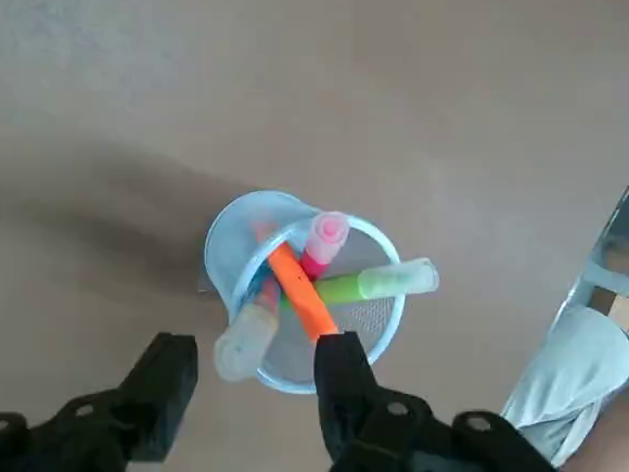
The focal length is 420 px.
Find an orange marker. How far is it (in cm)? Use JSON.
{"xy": [305, 295], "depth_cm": 21.5}
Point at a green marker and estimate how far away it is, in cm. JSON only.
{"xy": [374, 282], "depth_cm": 19.2}
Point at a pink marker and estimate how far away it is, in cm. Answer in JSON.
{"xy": [326, 239], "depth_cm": 16.7}
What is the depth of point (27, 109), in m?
0.22
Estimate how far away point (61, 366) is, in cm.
25.3
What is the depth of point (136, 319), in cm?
26.3
